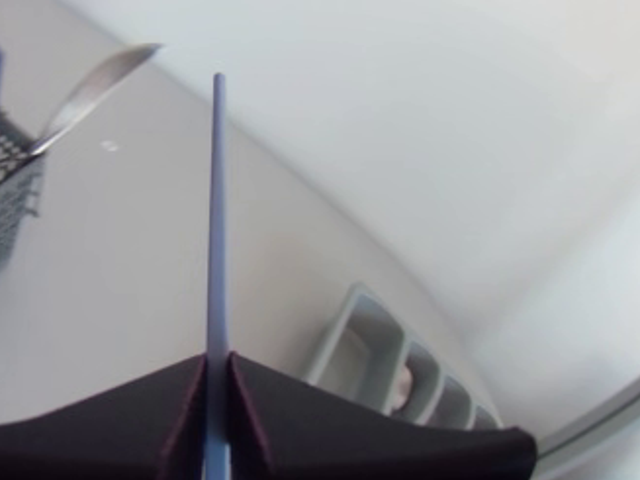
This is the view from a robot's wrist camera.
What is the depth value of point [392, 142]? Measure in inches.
approximately 27.1 in
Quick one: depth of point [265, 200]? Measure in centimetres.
approximately 61.3 cm
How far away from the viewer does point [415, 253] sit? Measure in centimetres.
approximately 76.3 cm
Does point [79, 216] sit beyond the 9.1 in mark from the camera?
yep
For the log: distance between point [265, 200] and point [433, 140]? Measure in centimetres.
approximately 28.1 cm
